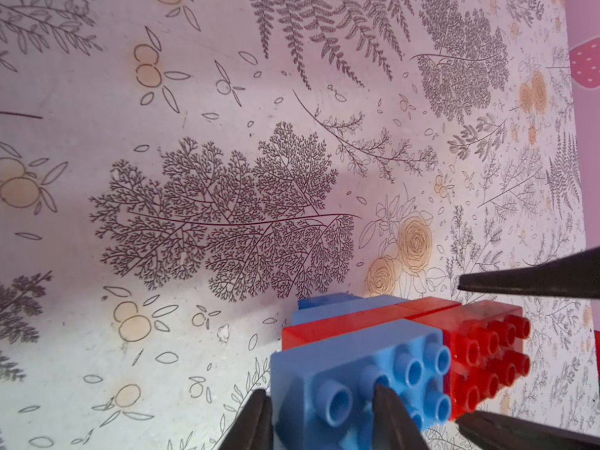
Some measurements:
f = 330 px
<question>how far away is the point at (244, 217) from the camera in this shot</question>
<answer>About 16.8 cm.</answer>
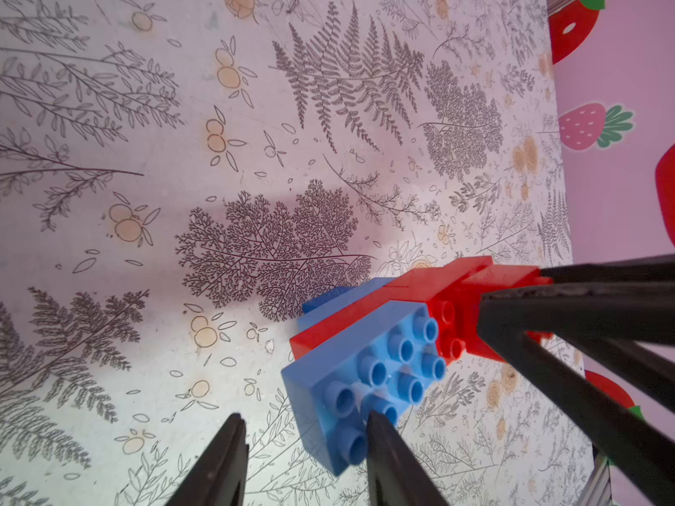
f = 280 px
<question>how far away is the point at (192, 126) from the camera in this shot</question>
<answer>About 14.4 cm.</answer>
